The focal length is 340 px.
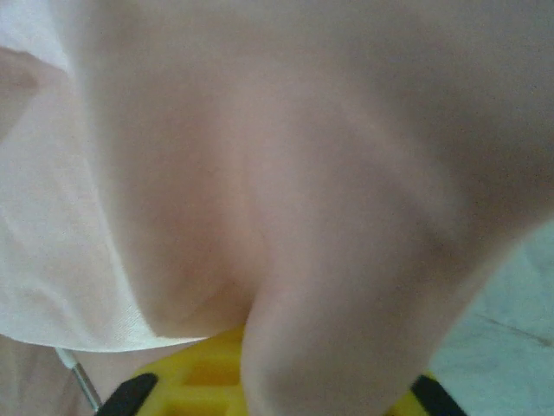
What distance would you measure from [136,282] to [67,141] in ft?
0.14

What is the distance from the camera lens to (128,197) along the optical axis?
0.08 meters

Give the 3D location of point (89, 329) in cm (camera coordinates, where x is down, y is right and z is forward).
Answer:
(3.2, -4.8, 8.9)

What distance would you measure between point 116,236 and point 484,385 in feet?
0.31

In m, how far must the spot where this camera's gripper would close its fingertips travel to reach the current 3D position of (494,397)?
0.05

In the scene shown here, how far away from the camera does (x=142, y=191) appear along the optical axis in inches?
3.28

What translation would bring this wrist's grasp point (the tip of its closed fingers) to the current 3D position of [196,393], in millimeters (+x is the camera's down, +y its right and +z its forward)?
(-3, -15, -35)

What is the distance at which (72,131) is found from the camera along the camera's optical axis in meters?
0.09

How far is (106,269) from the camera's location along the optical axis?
0.09 metres

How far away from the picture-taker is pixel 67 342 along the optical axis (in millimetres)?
90

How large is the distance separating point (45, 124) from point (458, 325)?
0.376 ft

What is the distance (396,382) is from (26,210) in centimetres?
9.8

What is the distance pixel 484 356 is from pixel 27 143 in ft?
0.41

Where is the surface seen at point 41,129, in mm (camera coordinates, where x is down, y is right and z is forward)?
(-22, -63, 91)

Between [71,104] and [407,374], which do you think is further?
[71,104]

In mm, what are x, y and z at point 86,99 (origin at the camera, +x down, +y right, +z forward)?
(-28, -47, 86)

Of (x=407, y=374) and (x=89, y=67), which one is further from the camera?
(x=89, y=67)

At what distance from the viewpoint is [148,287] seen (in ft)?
0.28

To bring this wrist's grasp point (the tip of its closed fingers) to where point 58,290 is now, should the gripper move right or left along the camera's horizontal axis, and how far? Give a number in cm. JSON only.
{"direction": "left", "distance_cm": 5.9}

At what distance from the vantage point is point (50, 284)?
0.09 metres

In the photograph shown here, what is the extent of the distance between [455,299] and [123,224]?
0.08 metres

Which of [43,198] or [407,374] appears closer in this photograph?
[407,374]

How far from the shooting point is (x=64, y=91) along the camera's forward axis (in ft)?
0.29

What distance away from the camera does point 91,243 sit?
0.09m
